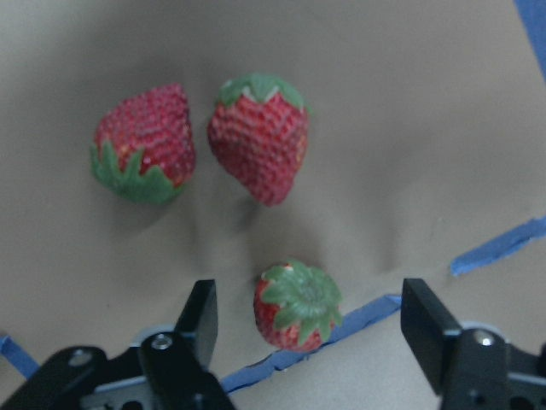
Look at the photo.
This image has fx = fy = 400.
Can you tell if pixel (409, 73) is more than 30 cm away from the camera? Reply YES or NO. NO
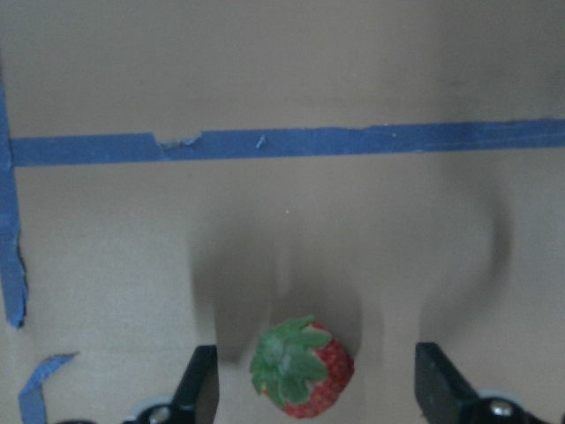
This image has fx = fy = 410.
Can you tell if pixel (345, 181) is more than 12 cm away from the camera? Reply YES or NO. YES
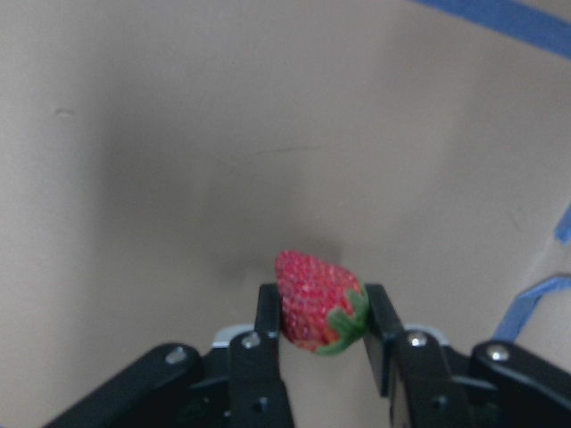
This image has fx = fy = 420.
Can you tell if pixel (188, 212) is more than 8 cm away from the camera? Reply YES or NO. YES
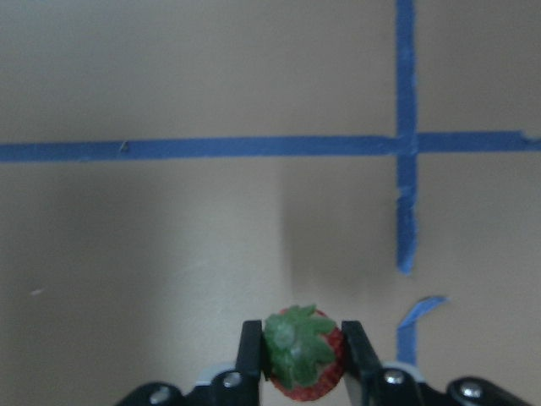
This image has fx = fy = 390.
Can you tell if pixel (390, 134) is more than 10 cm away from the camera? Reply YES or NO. YES
